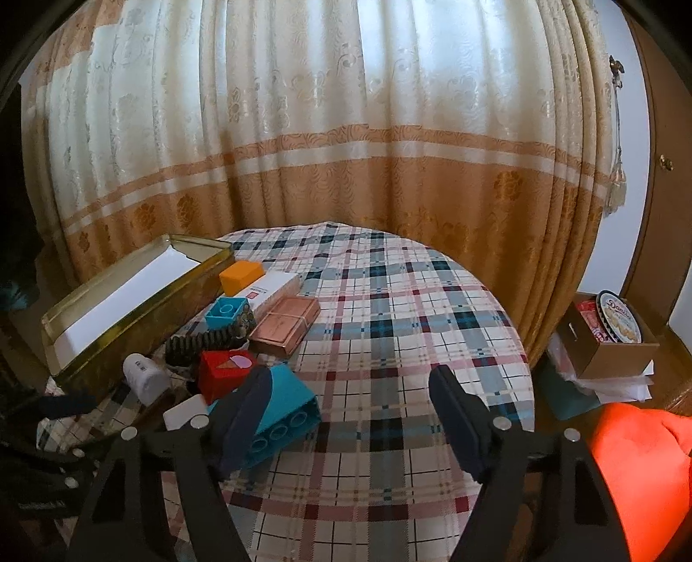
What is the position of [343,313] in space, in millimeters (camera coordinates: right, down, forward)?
(-6, 16, 269)

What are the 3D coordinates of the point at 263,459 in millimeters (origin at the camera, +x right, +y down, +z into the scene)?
(-54, 102, 139)

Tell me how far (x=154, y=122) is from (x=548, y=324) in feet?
3.763

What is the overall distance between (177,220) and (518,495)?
0.696 metres

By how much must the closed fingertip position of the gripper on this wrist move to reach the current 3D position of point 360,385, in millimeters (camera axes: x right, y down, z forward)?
(7, 29, 61)

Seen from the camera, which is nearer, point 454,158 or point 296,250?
point 296,250

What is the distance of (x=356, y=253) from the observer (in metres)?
0.375

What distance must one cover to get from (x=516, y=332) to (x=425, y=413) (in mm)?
125

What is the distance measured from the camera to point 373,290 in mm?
298

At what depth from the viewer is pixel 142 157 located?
19.10 inches

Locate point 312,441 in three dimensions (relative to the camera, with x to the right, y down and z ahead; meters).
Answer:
(-0.023, 0.093, 0.154)

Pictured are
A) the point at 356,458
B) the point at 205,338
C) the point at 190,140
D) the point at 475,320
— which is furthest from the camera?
the point at 190,140

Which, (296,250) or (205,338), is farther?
(296,250)

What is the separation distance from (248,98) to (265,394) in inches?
22.09

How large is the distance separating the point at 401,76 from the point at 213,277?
1.556 ft

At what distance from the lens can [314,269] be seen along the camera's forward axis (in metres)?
0.352

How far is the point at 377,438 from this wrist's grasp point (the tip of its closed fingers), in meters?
0.058

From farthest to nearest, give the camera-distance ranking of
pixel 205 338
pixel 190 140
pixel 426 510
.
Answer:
pixel 190 140, pixel 205 338, pixel 426 510

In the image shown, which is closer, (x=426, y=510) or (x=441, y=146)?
(x=426, y=510)

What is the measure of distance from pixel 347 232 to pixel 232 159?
32.4 cm

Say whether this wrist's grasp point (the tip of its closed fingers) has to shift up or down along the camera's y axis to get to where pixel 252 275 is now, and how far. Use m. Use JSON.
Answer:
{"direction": "up", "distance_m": 0.062}

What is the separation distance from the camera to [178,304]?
0.253 meters

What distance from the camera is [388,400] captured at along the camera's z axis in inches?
6.87

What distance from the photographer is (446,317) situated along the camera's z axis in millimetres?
240

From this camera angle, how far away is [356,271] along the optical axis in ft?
1.109

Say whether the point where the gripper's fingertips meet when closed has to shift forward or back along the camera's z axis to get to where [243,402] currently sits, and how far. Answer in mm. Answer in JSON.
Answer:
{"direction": "back", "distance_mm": 45}

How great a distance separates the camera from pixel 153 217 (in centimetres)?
58.1
